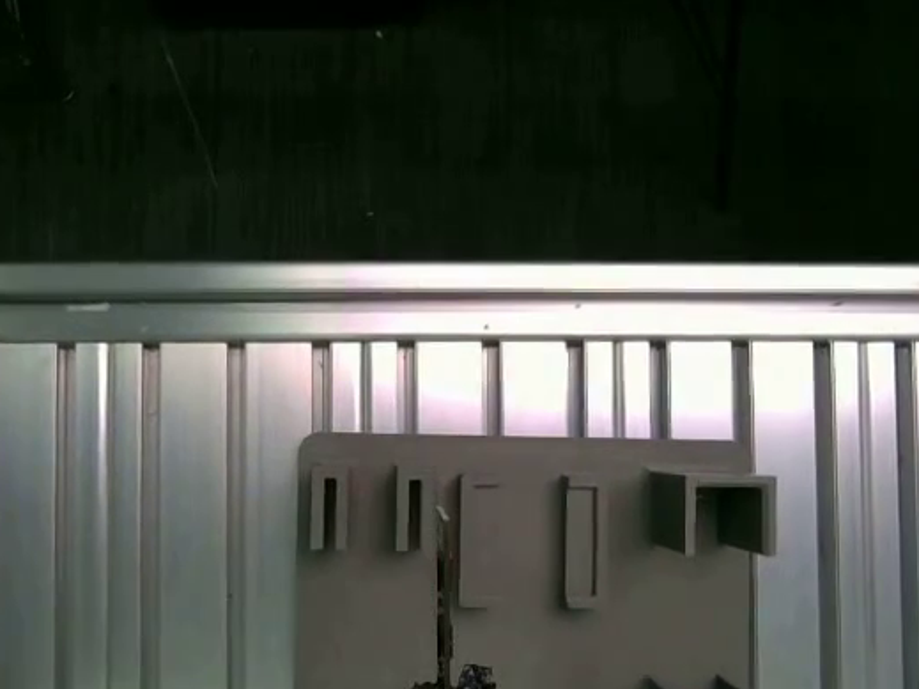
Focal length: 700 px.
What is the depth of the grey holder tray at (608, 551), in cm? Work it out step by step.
Real size: about 20.7 cm
Edges: (298, 609), (752, 618)
Size in pixels = sqrt((752 - 298)^2 + (618 - 609)^2) = 454 px
Distance from the camera = focal length * real size / size in pixels = 700 * 20.7 / 454 = 31.9 cm
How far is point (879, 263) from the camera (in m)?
0.330
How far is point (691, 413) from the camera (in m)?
0.328
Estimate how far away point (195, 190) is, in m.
1.106
